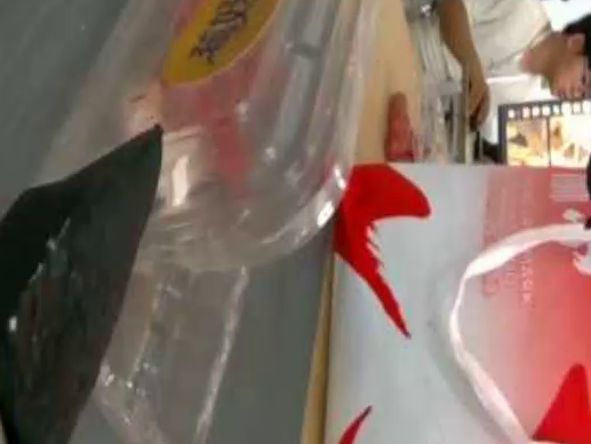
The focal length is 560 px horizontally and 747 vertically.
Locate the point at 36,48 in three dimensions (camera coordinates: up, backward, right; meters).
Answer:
(0.044, -0.189, -0.087)

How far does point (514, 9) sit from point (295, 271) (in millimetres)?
1907

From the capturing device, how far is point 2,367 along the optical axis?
0.074 m

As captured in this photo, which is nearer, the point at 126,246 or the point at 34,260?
the point at 34,260

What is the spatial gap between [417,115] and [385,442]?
42.9cm

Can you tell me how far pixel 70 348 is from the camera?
9.1 cm

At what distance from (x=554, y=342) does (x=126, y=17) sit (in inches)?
10.43

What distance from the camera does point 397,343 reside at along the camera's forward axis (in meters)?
0.394

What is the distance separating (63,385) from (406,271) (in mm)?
340

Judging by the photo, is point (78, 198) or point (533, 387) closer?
point (78, 198)

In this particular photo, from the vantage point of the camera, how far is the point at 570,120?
1438 mm

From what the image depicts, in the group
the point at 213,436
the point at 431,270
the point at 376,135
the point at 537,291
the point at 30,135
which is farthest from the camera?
the point at 376,135

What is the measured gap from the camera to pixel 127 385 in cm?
22.3

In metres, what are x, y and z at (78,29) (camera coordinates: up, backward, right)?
(0.053, -0.206, -0.080)

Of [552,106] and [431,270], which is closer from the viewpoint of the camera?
[431,270]

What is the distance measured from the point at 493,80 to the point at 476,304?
69.70 inches

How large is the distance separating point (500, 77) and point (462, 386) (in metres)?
1.788

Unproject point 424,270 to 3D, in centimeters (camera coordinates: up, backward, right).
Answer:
(-2.6, -40.0, 9.4)

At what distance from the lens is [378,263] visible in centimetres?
42.4

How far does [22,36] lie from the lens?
184 mm

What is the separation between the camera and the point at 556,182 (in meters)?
0.395

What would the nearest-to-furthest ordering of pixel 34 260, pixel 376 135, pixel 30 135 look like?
1. pixel 34 260
2. pixel 30 135
3. pixel 376 135

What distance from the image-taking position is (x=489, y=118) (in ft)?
5.652
